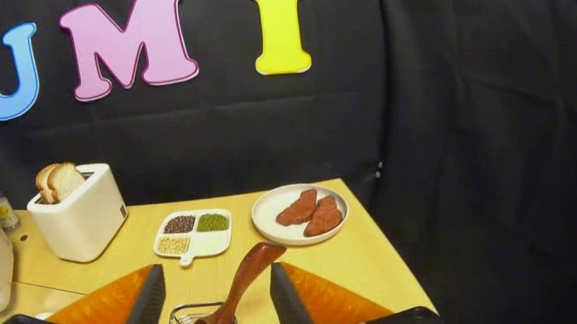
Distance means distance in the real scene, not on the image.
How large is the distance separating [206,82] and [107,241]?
510 mm

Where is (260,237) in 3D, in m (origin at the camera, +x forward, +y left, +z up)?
(0.514, 0.048, -0.168)

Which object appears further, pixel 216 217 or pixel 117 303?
pixel 216 217

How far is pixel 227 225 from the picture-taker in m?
0.54

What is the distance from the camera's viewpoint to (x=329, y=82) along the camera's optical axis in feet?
2.44

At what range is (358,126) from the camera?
82.6cm

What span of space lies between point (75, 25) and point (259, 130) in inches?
24.92

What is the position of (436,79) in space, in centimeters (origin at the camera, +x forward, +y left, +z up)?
(63.7, -42.1, 23.5)

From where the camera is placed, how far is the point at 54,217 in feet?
1.17

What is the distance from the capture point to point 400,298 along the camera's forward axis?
34.4 cm

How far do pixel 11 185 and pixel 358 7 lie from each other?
1328 millimetres

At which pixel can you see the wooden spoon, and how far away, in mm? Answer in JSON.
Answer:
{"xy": [233, 302], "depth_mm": 251}

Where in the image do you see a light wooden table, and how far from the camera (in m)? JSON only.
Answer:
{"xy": [340, 258], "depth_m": 0.444}

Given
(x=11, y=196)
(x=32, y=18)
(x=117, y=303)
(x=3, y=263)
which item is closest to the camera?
(x=117, y=303)

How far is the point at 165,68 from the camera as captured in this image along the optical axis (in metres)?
0.61

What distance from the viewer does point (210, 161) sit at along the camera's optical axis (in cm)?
74.6

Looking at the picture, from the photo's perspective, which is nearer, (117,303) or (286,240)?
(117,303)

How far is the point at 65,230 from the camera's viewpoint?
37.5 cm

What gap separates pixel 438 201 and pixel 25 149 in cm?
128.2
